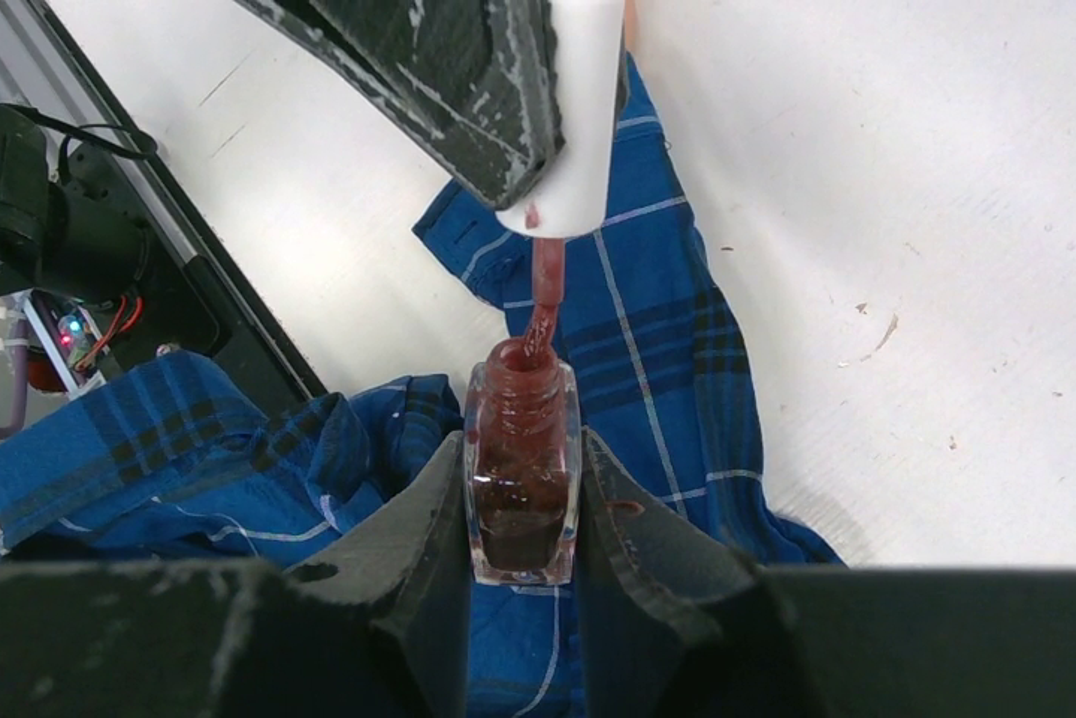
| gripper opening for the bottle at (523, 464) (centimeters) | 2 |
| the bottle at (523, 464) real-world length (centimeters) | 5 |
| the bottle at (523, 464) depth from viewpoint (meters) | 0.11 |
